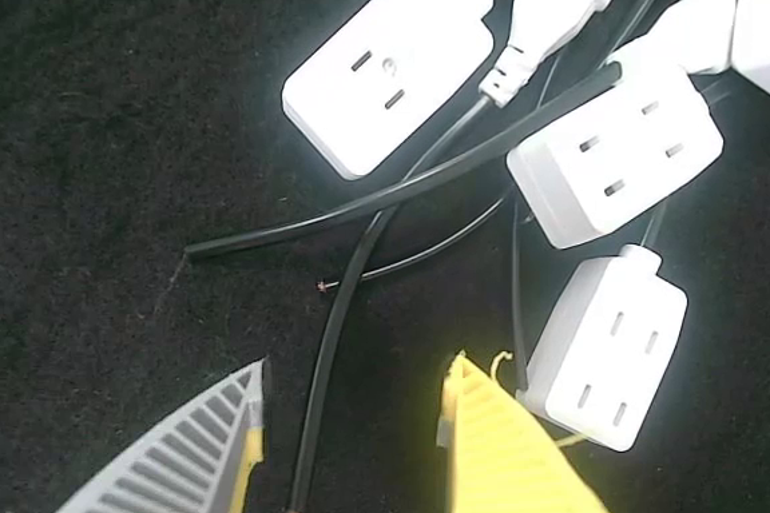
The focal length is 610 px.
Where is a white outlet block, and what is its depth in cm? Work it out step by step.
Position in the image: (604, 348)
Edges: (569, 429), (649, 250)
Span in the image = √((649 − 569)² + (429 − 250)²) = 196 px
Physical span ≈ 5.2 cm
Depth = focal length × physical span / span in the image = 610 × 5.2 / 196 = 16.2 cm
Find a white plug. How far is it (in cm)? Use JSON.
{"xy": [548, 12], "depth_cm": 15.7}
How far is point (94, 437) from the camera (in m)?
0.163
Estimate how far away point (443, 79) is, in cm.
14.6
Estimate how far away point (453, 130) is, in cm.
16.4
